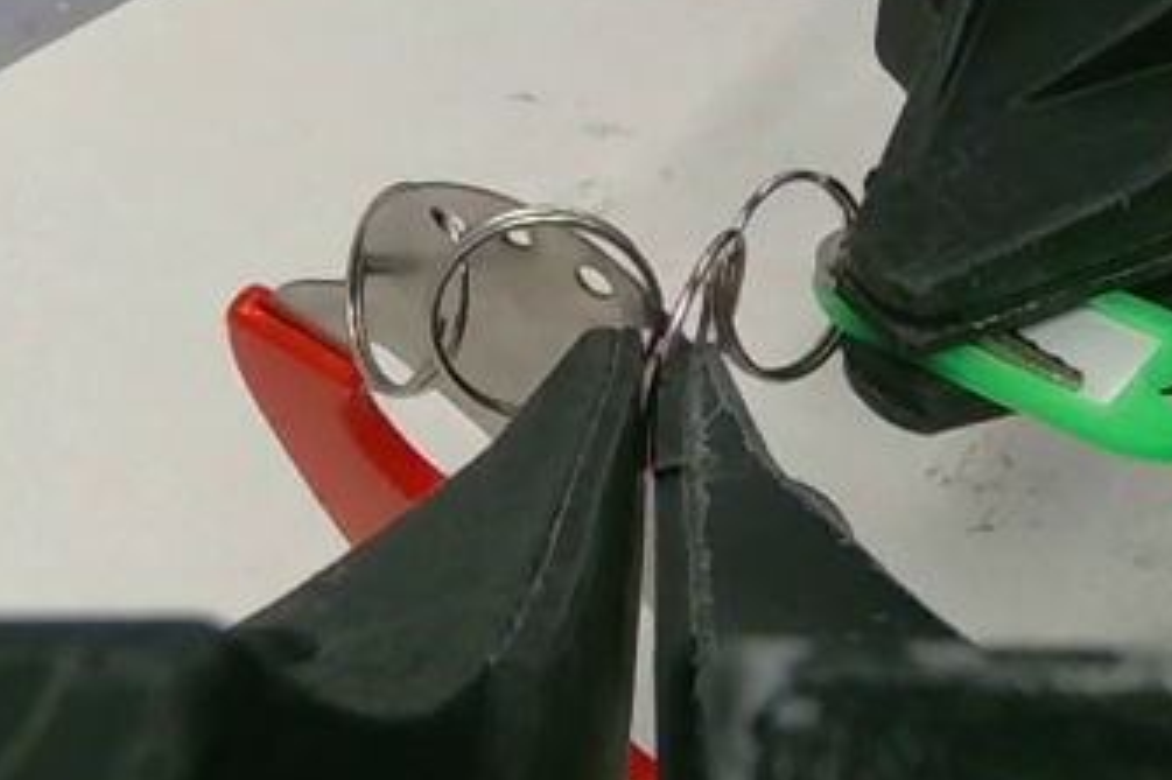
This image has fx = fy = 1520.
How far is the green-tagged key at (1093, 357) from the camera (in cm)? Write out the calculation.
True span ≈ 1.6 cm
Edges: (1063, 432), (1119, 296)
Span in the image = √((1119 − 1063)² + (432 − 296)²) = 147 px
Distance = focal length × true span / span in the image = 1520 × 1.6 / 147 = 16.5 cm
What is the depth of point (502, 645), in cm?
7.5
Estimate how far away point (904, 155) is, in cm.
16.5
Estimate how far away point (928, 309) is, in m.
0.15
